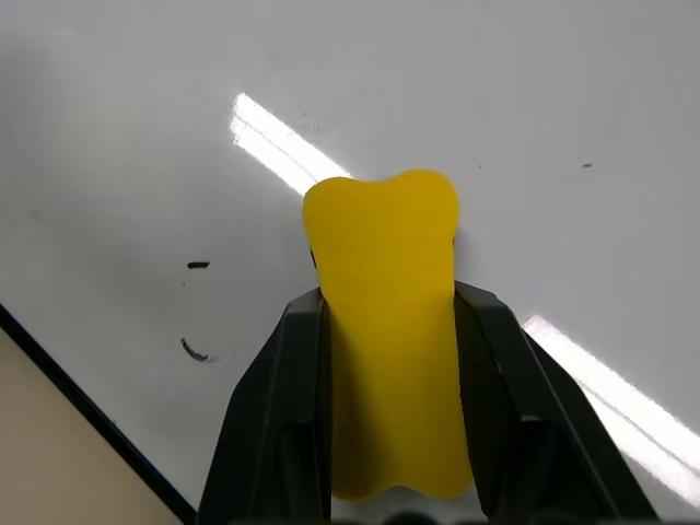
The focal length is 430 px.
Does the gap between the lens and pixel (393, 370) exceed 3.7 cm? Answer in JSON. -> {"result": true}
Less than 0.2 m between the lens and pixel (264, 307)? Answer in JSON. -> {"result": true}
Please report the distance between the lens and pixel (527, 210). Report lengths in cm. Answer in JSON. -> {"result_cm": 11.3}
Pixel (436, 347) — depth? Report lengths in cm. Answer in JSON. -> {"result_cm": 8.6}
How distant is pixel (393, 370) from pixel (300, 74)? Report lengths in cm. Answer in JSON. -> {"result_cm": 8.9}
